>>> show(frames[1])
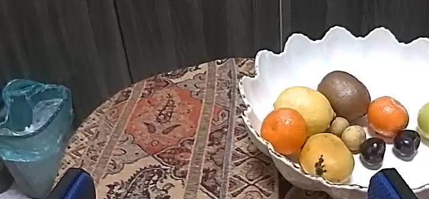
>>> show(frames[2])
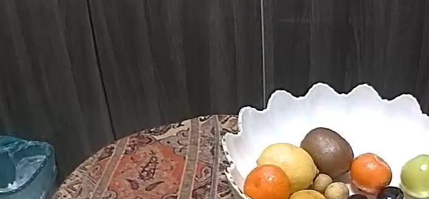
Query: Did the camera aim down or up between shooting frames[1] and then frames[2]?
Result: Up
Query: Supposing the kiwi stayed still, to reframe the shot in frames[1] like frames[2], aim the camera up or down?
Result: Up
